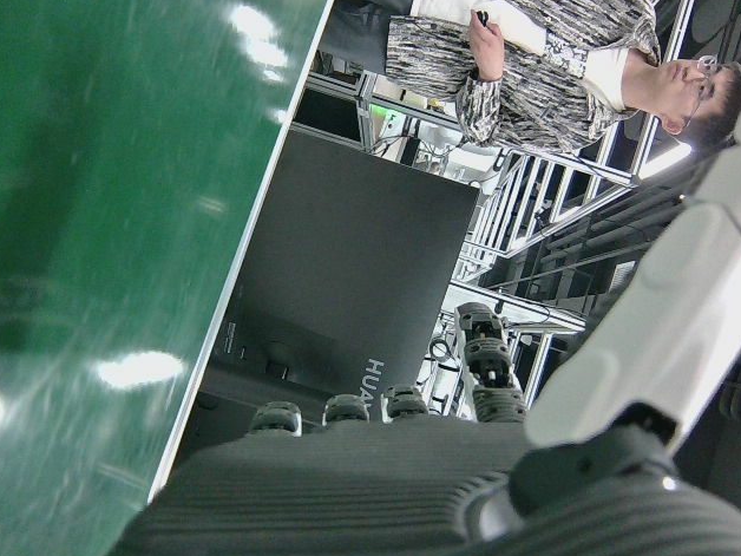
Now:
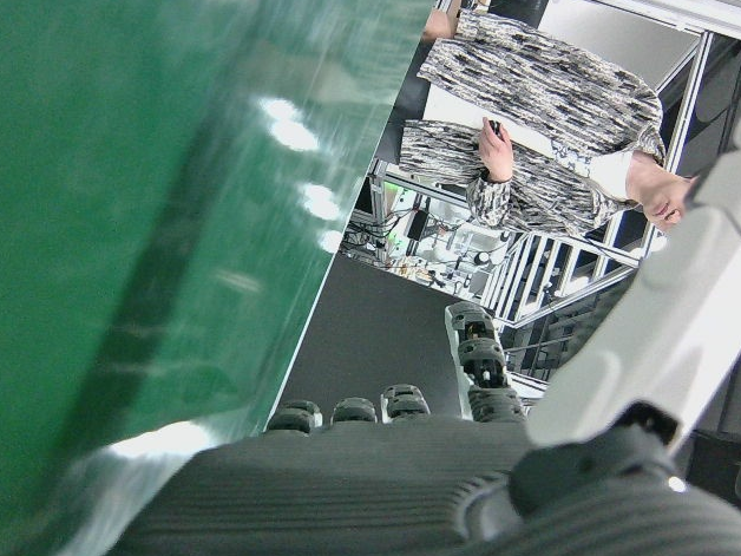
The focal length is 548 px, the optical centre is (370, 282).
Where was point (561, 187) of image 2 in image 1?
[553, 92]
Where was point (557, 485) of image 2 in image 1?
on the gripper
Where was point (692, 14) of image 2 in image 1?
out of view
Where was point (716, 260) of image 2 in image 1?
moved
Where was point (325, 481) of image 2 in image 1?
on the gripper
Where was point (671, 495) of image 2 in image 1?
on the gripper
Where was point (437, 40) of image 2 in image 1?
out of view
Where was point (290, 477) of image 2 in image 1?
on the gripper
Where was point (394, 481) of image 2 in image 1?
on the gripper
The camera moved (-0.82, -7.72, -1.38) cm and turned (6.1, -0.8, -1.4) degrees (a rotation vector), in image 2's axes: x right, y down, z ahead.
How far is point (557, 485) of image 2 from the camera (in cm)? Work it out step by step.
Same point in image 1: it moves with the camera, so can't triangulate
Depth ≈ 7.2 cm
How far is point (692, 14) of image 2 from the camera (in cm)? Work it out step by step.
Same point in image 1: out of view, so can't triangulate
Depth ≈ 54.6 cm
